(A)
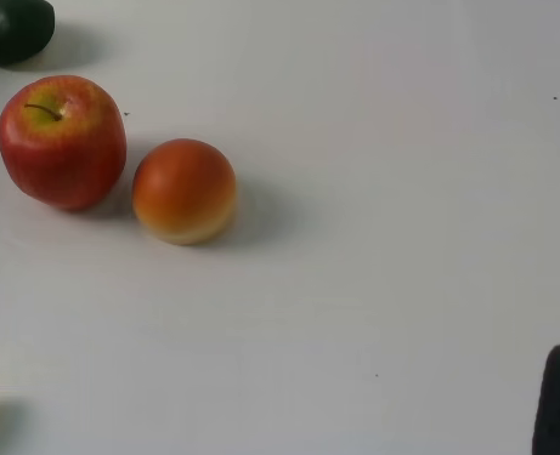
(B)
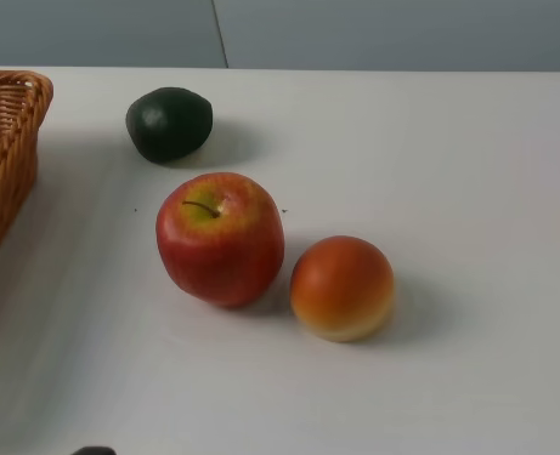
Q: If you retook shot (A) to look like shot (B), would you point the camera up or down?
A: up
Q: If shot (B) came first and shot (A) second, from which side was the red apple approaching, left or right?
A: right
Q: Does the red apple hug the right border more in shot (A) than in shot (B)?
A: no
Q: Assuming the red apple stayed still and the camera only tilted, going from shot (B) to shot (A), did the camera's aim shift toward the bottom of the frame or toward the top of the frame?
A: toward the bottom of the frame
